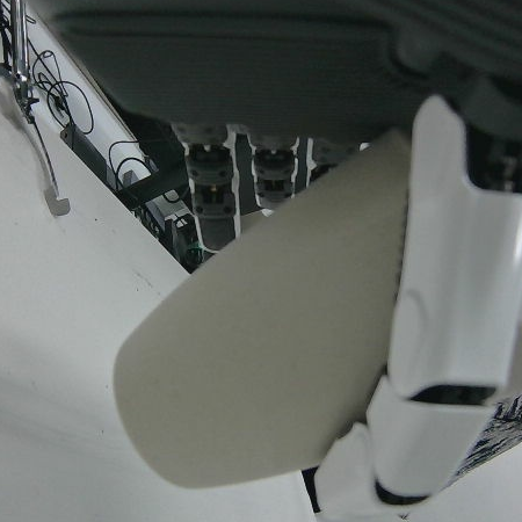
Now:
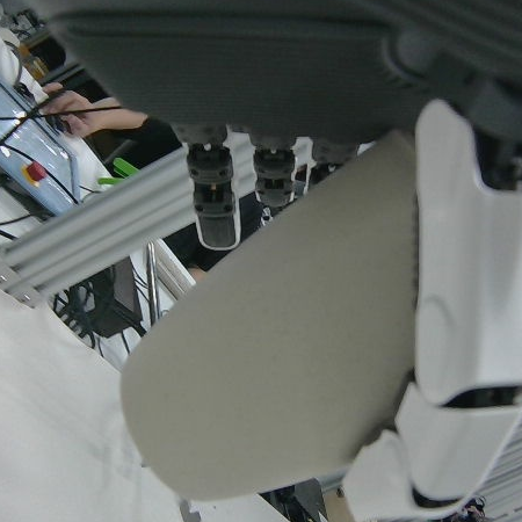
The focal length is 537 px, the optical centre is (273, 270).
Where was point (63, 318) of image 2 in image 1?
out of view
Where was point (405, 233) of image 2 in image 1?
moved
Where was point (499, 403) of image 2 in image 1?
on the gripper
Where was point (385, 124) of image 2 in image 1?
on the gripper
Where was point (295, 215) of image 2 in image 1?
moved
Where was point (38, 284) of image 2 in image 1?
out of view
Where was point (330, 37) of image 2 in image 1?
on the gripper
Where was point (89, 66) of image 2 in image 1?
on the gripper
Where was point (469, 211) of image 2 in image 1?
moved
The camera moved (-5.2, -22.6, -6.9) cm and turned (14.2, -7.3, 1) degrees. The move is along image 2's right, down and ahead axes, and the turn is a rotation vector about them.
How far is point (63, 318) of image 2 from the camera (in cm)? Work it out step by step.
In image 1: out of view, so can't triangulate
Depth ≈ 63.2 cm
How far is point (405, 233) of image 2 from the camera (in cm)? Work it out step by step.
In image 1: it moved, so can't triangulate
Depth ≈ 10.1 cm
